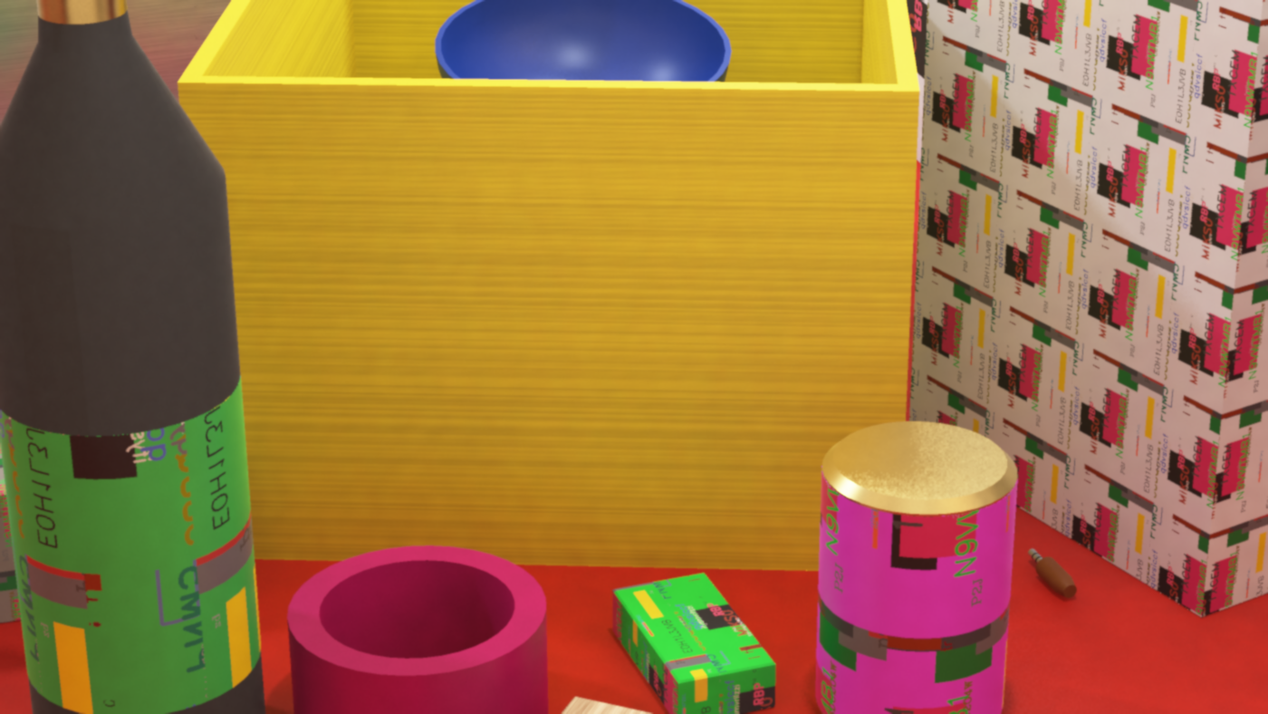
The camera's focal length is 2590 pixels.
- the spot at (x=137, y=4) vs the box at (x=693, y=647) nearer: The box at (x=693, y=647).
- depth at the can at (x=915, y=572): 37.9 inches.
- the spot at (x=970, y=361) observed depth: 46.8 inches.
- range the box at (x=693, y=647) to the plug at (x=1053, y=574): 6.9 inches.
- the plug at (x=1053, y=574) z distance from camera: 43.7 inches.
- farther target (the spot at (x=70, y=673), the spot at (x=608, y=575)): The spot at (x=608, y=575).
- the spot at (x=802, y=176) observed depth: 41.6 inches.
